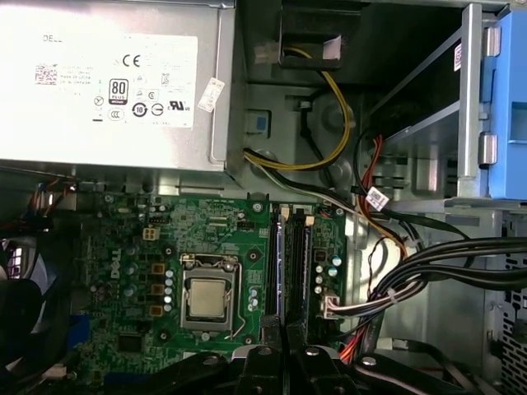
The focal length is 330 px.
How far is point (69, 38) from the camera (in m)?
0.149
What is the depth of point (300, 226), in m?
0.281
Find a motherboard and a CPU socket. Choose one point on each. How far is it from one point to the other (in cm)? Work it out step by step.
Motherboard: at (179, 273), depth: about 28.5 cm
CPU socket: at (209, 287), depth: about 28.1 cm
Gap in the image plane: about 2.9 cm
Depth gap = 28.5 - 28.1 = 0.4 cm
Distance = sqrt(gap in the image plane^2 + depth gap^2) = sqrt(2.9^2 + 0.4^2) = 2.9 cm
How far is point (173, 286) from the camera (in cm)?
28.5
